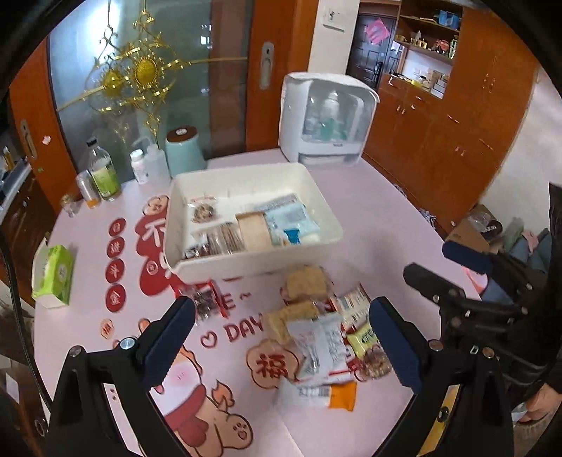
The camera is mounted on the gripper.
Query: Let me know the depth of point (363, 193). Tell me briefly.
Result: Its depth is about 61.5 centimetres.
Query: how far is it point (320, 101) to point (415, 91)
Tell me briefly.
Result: roughly 166.1 centimetres
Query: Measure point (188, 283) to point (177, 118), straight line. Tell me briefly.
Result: Roughly 49.8 centimetres.
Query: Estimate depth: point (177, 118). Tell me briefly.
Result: Close to 53.4 centimetres.
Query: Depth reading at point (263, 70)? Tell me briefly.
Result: Somewhere near 50.6 centimetres.
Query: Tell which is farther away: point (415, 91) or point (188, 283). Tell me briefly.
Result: Point (415, 91) is deeper.
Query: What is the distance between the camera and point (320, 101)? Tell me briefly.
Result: Maybe 50.7 centimetres.
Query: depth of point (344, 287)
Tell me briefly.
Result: It's roughly 41.3 centimetres from the lens.
